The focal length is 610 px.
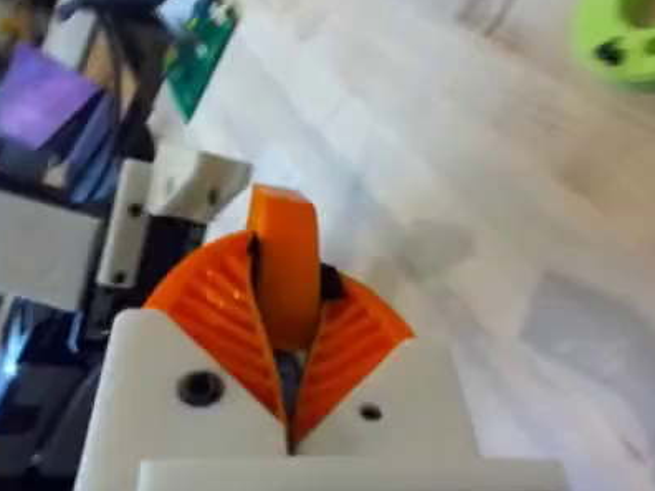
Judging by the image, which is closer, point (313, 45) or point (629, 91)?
point (629, 91)

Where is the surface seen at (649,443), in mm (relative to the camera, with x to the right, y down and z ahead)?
(141, 88, 282)

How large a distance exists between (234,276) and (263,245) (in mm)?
19

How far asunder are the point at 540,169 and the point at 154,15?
1.413 meters

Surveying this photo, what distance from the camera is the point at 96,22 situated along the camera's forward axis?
187.8cm

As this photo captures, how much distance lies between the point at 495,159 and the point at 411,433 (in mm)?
279

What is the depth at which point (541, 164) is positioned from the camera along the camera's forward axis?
35.6cm

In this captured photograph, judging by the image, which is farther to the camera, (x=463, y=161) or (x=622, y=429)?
(x=463, y=161)

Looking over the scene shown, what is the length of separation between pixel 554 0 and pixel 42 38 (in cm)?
412.8

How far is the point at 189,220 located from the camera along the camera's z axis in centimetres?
33.9

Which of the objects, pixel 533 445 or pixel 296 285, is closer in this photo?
pixel 296 285

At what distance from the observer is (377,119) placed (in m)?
0.485

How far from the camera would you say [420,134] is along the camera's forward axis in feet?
1.446

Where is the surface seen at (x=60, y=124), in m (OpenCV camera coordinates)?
(-0.731, -0.331, 1.596)

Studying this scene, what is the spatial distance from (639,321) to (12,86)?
63.71 inches

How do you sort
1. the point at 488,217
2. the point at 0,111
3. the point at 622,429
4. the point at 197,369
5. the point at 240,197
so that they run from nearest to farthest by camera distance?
1. the point at 197,369
2. the point at 622,429
3. the point at 488,217
4. the point at 240,197
5. the point at 0,111

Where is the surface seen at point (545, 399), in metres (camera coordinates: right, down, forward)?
(0.111, 0.079, 0.325)

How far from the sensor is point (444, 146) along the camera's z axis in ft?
1.378

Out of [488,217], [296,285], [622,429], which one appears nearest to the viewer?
[296,285]

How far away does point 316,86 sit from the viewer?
566 millimetres

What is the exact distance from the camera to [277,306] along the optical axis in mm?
181

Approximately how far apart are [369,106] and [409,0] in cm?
8.8

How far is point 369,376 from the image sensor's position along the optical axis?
153 millimetres
